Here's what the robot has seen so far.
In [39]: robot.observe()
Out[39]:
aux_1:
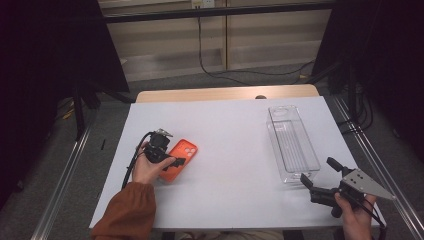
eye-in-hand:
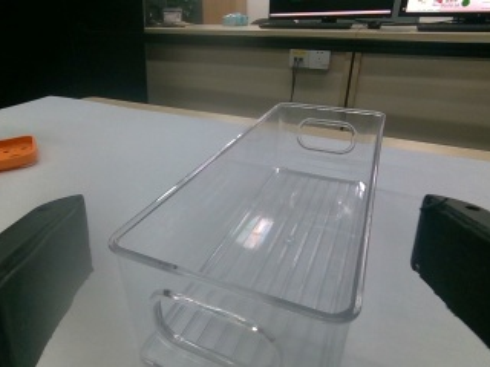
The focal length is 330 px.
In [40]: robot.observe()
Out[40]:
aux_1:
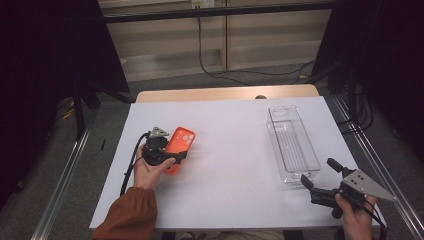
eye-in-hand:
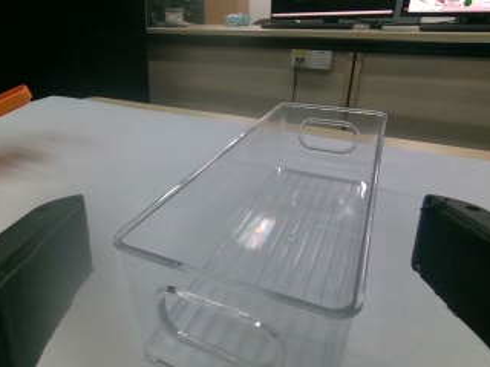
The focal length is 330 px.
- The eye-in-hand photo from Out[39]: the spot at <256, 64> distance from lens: 154.5 cm
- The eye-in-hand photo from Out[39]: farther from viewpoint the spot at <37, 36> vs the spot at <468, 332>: the spot at <37, 36>
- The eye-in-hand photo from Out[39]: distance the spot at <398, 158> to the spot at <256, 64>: 126.3 cm
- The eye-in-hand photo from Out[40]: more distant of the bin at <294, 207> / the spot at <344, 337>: the bin at <294, 207>
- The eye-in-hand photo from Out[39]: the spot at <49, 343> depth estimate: 17.4 cm
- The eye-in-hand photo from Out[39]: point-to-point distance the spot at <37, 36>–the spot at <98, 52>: 36.0 cm
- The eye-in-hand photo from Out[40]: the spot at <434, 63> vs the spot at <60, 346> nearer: the spot at <60, 346>
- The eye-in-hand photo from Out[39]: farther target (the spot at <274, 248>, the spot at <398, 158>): the spot at <398, 158>
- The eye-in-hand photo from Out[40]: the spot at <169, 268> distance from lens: 12.8 cm
